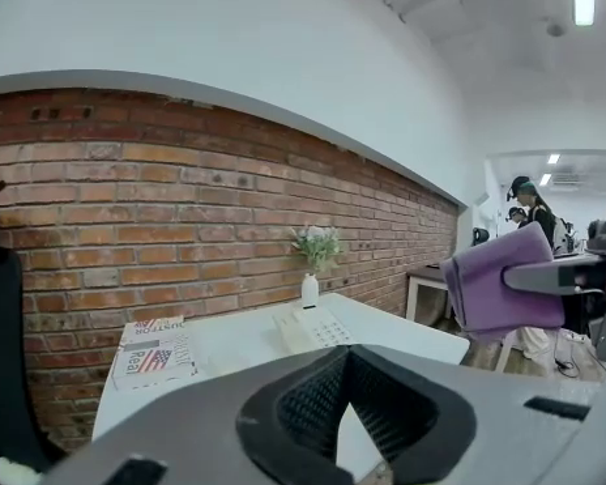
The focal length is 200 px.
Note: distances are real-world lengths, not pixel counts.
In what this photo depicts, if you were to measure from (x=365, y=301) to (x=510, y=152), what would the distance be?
8.624 ft

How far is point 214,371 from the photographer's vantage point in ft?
1.151

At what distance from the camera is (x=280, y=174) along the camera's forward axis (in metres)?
0.749

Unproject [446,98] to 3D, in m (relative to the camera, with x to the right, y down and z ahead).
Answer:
(1.342, -1.485, 1.393)

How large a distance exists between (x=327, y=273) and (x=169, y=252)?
2.054ft

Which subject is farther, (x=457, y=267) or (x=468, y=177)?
(x=468, y=177)

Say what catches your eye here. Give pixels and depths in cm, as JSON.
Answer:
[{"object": "phone", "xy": [307, 327], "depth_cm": 46.8}, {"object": "cloth", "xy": [479, 292], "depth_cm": 16.1}]

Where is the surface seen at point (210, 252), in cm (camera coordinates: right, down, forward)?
(-29.9, 3.2, 63.4)

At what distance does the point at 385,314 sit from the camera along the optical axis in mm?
632

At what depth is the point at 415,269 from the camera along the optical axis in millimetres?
1359

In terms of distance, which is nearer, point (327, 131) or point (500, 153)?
point (327, 131)

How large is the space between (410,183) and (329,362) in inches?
59.40

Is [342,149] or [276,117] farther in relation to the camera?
[342,149]

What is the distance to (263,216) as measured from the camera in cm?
72.4

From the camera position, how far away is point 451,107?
1.483 metres

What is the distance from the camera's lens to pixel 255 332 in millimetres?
546

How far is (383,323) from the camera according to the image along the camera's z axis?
1.858 feet

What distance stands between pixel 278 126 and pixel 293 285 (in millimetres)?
636
